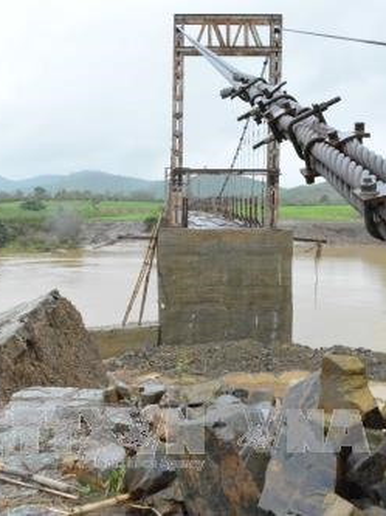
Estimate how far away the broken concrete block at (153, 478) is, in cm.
201.2
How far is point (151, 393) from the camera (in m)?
2.872
